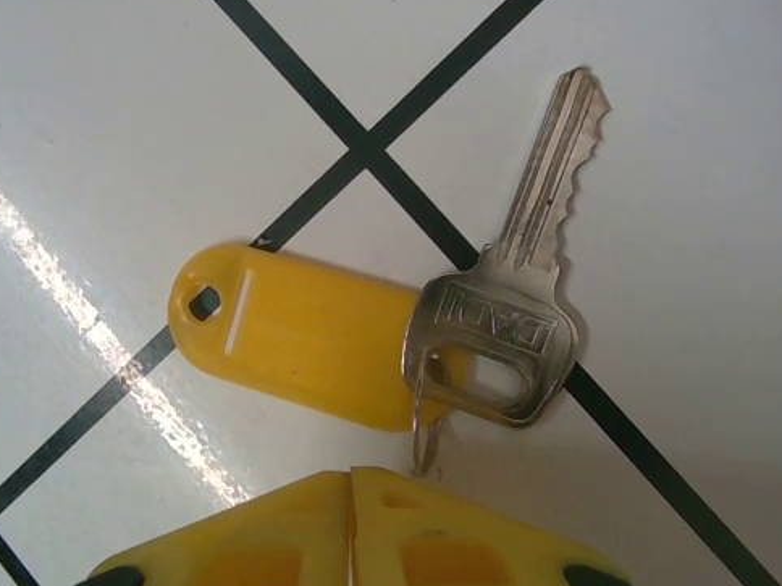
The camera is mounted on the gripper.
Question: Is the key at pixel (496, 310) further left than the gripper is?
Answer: no

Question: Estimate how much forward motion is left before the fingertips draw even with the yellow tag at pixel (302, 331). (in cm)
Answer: The yellow tag at pixel (302, 331) is 1.9 cm ahead.

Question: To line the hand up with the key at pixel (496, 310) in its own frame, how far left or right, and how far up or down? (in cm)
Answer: The in-plane displacement from the gripper axis to the key at pixel (496, 310) amounts to 2.2 cm to the right and 2.4 cm up.

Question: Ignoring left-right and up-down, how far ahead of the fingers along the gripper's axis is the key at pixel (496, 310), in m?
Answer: Estimated 0.016 m.

